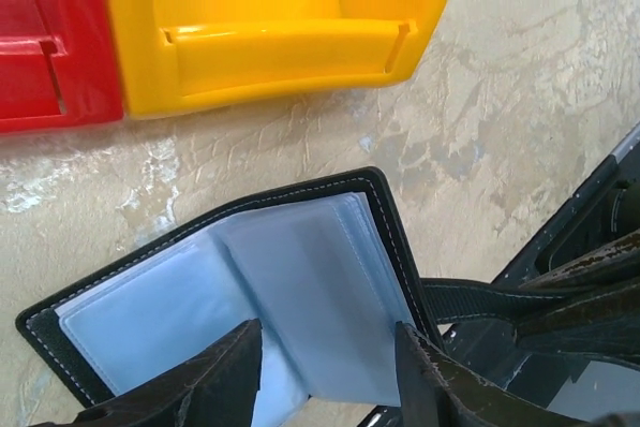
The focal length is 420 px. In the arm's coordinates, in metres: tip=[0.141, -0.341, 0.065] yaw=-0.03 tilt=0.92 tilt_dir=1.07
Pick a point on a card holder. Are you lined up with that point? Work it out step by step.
Card holder: pixel (311, 258)
Spot straight below the gripper: (299, 319)
Offset right in the picture ~ -0.003 m
Offset up in the picture ~ 0.026 m
Picture right, in the arm's axes = (cos(yaw), sin(yaw)) = (cos(-0.03), sin(-0.03)) = (1.000, -0.030)
Picture up, in the arm's axes = (-sin(yaw), cos(yaw)) = (0.030, 1.000)
Move = offset right * picture right + offset up * picture up = -0.003 * (1.000, -0.030) + 0.026 * (0.030, 1.000) = (-0.002, 0.026) m
Target = tip + move = (0.141, -0.341) + (-0.002, 0.026) = (0.139, -0.315) m
Length of the move = sqrt((-0.002)**2 + 0.026**2) = 0.026 m
Lined up (within 0.02 m)? 0.026 >= 0.02, so no
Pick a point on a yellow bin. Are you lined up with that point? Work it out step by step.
Yellow bin: pixel (191, 54)
Spot straight below the gripper: (299, 319)
Offset right in the picture ~ -0.044 m
Offset up in the picture ~ 0.088 m
Picture right, in the arm's axes = (cos(yaw), sin(yaw)) = (cos(-0.03), sin(-0.03)) = (1.000, -0.030)
Picture up, in the arm's axes = (-sin(yaw), cos(yaw)) = (0.030, 1.000)
Move = offset right * picture right + offset up * picture up = -0.044 * (1.000, -0.030) + 0.088 * (0.030, 1.000) = (-0.041, 0.089) m
Target = tip + move = (0.141, -0.341) + (-0.041, 0.089) = (0.100, -0.252) m
Length of the move = sqrt((-0.041)**2 + 0.089**2) = 0.098 m
Lined up (within 0.02 m)? 0.098 >= 0.02, so no
